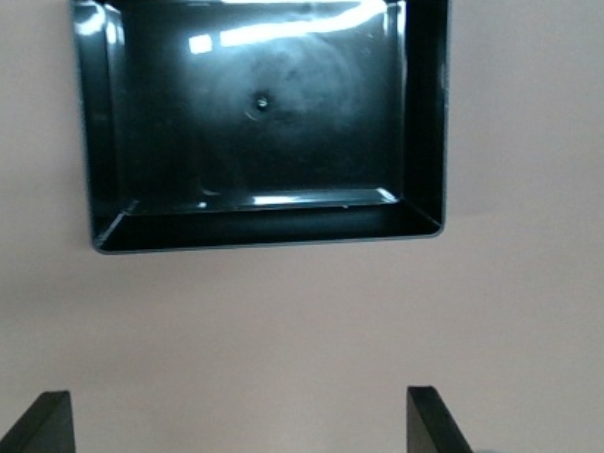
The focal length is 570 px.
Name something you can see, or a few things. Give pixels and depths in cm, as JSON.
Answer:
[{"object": "box", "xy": [428, 101], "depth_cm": 54.6}]

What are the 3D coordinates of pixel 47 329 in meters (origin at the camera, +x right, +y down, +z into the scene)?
(-0.274, 0.110, 0.604)

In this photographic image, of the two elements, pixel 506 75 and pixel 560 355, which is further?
pixel 560 355

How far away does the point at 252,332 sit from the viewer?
0.636 m

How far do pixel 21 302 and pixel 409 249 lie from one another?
42.3 cm

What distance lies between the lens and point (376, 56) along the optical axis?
22.82 inches

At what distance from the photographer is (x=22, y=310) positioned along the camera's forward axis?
1.953 feet

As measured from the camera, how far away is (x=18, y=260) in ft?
1.908

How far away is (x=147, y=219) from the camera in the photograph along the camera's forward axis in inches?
22.78

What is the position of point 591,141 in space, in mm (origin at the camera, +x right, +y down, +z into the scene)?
(319, -94, 631)

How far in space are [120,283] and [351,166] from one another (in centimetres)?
27.6

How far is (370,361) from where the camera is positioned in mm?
664

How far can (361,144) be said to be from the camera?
23.67 inches

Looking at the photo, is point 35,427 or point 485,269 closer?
point 35,427

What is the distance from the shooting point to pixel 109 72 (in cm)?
54.6

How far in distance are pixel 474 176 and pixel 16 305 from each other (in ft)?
1.677

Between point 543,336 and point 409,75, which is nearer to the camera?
point 409,75

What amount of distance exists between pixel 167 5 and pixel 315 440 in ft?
1.672
